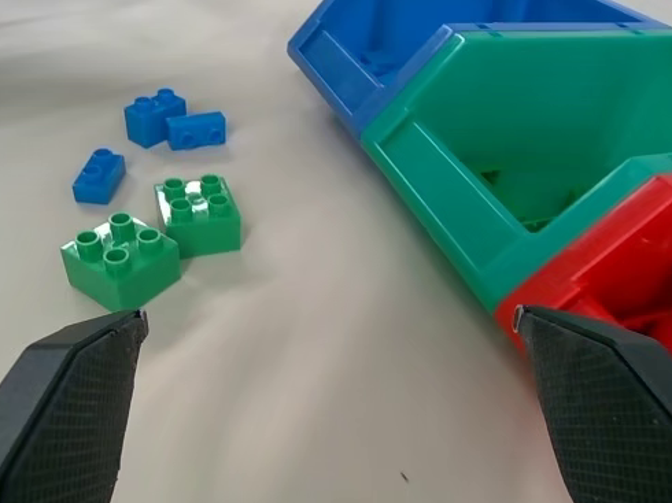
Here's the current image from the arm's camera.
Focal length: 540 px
> How wide is the green block seen at (x=120, y=262) from the gripper's point of view?
4 cm
> open gripper how much for the small blue block seen at (x=102, y=176)?
2 cm
